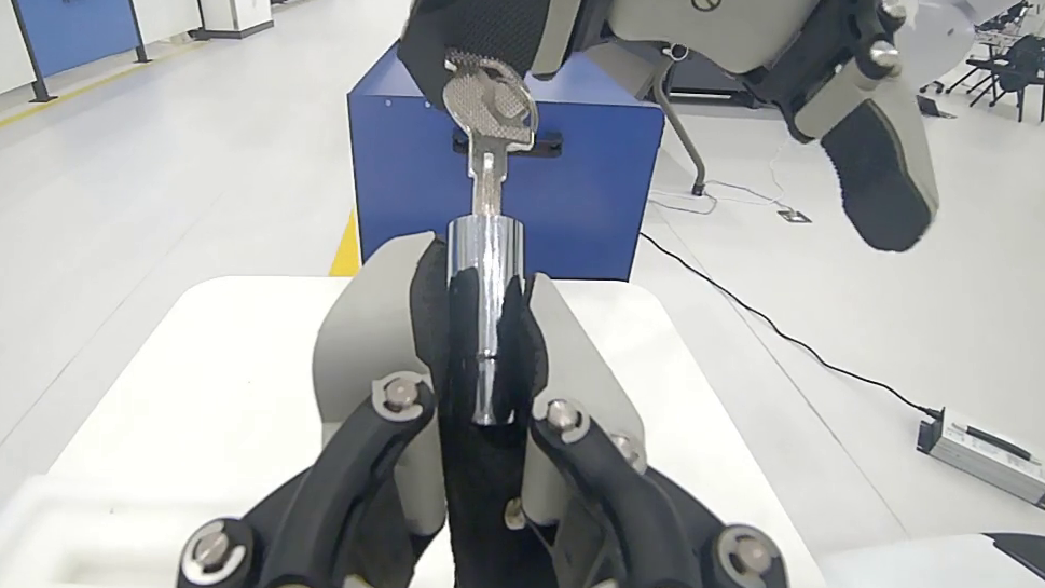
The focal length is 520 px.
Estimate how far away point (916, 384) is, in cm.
150.4
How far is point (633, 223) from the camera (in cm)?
73.0
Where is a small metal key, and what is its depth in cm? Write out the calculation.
Pixel: (492, 104)
Opposite edges: (468, 136), (537, 118)
Size in the image = sqrt((537 - 468)**2 + (136 - 118)**2) = 71 px
Physical size ~ 2.1 cm
Depth = focal length * physical size / size in the image = 520 * 2.1 / 71 = 15.4 cm
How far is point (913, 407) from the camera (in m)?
1.407
